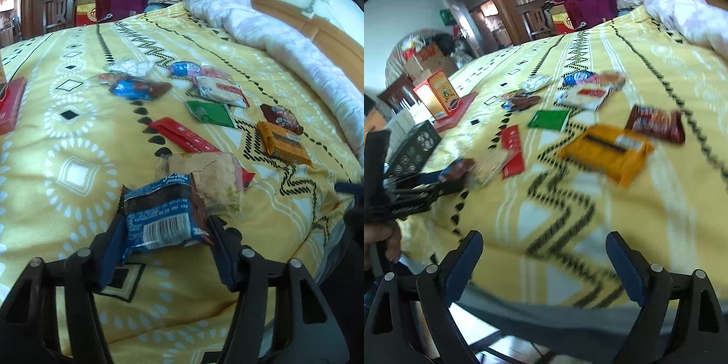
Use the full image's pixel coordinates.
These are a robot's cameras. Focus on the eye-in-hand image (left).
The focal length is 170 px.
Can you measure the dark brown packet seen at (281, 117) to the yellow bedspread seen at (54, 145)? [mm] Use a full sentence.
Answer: The yellow bedspread seen at (54, 145) lies at a distance from the dark brown packet seen at (281, 117) of about 353 millimetres.
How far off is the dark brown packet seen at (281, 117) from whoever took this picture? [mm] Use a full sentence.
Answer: Relative to the camera, the dark brown packet seen at (281, 117) sits at a depth of 267 millimetres.
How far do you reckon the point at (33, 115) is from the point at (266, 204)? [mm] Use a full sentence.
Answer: The 3D distance between the point at (33, 115) and the point at (266, 204) comes to 305 millimetres.
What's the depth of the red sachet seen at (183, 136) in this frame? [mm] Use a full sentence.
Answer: The red sachet seen at (183, 136) sits 195 millimetres from the camera.
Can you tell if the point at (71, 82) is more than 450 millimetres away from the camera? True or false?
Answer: False.
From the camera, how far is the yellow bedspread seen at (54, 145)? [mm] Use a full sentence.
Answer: The camera depth at the yellow bedspread seen at (54, 145) is 144 millimetres.
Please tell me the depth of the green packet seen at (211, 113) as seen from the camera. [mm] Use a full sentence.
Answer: From where the picture was taken, the green packet seen at (211, 113) is about 228 millimetres away.
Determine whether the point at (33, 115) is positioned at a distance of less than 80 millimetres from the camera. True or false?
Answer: False.
